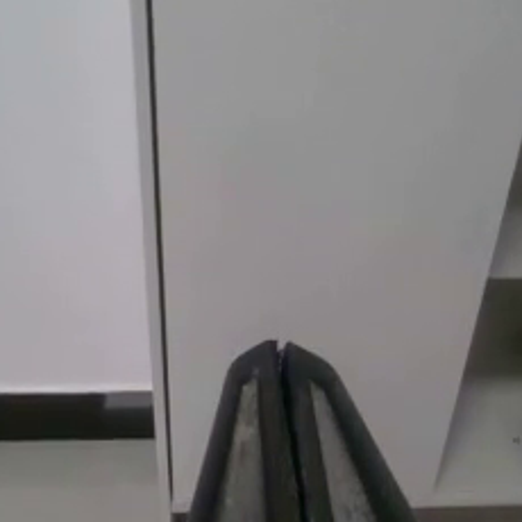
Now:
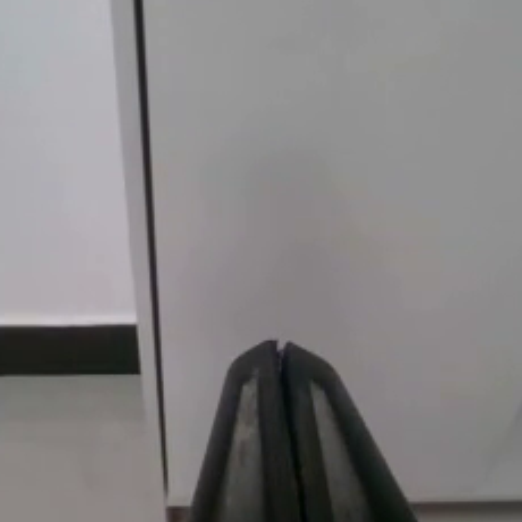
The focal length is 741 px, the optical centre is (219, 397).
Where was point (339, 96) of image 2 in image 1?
[291, 164]
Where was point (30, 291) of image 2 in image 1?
[60, 360]
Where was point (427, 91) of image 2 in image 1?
[350, 161]
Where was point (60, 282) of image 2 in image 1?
[84, 352]
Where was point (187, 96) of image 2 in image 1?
[191, 165]
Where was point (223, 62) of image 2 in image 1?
[214, 143]
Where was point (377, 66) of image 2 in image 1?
[315, 144]
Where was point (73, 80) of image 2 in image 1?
[101, 188]
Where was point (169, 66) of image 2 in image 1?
[179, 146]
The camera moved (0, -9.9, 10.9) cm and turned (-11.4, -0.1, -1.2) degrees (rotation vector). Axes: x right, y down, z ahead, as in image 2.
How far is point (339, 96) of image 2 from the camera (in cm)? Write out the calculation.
In image 1: (291, 164)
Lens distortion: small
Corrected for the turn = (291, 164) rotated by (11.4, 0.1, 1.2) degrees = (306, -10)
Shift in y = -10 - 96 = -106 px
Pixels from centre = -10 - 397 = -407 px
Depth = (focal length * move down - pixels from centre * move ahead) / shift = (741 * (-9.9) - (-407) * 10.9) / (-106) = (-7335.9 - (-4436.3)) / (-106) = -2899.6 / (-106) = 27.4 cm
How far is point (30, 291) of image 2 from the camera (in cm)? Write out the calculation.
In image 1: (60, 360)
Lens distortion: small
Corrected for the turn = (60, 360) rotated by (11.4, 0.1, 1.2) degrees = (59, 205)
Shift in y = 205 - 291 = -86 px
Pixels from centre = 205 - 397 = -192 px
Depth = (focal length * move down - pixels from centre * move ahead) / shift = (741 * (-9.9) - (-192) * 10.9) / (-86) = (-7335.9 - (-2092.8)) / (-86) = -5243.1 / (-86) = 61.0 cm
